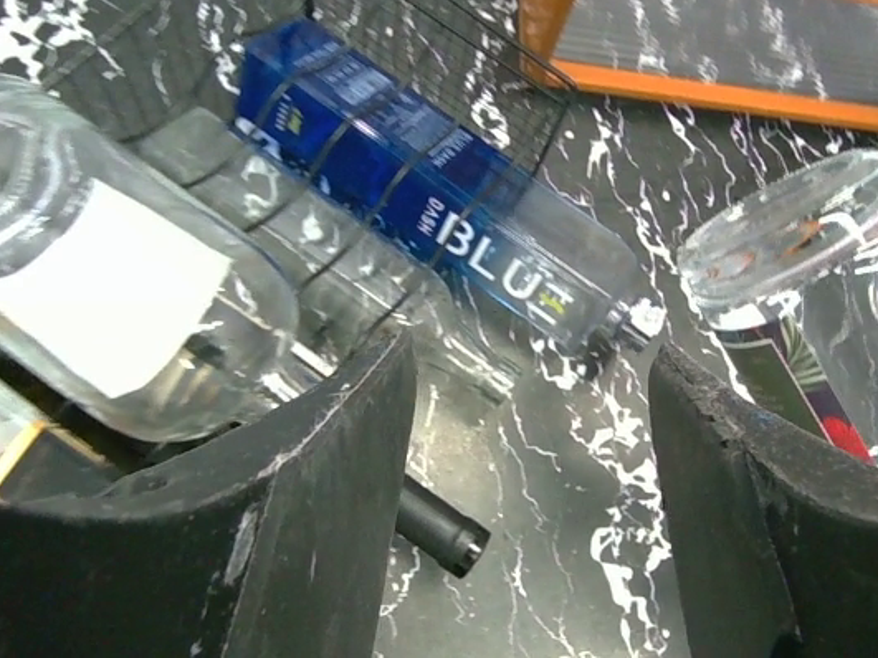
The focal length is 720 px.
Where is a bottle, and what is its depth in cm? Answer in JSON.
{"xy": [349, 128], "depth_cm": 43.3}
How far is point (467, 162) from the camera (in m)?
0.447
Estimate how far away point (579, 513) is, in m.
0.460
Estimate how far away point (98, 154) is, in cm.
31.2
